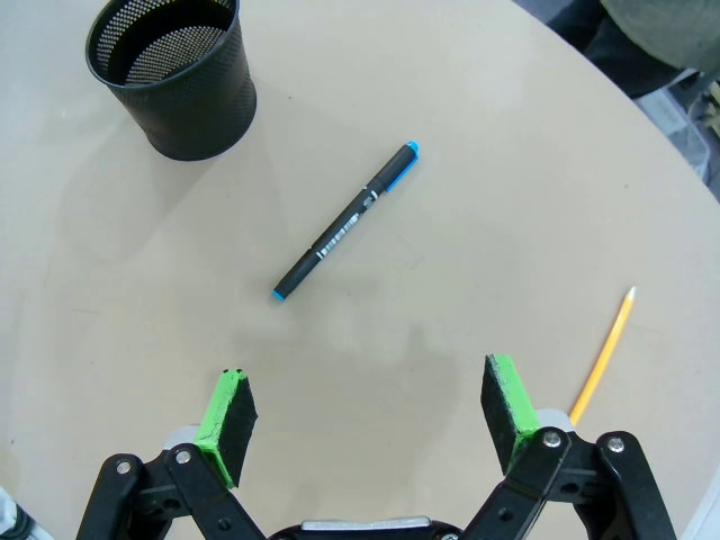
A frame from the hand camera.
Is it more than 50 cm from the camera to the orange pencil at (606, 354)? no
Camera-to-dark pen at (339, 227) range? 24 cm
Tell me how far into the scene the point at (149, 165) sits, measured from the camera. 24 cm
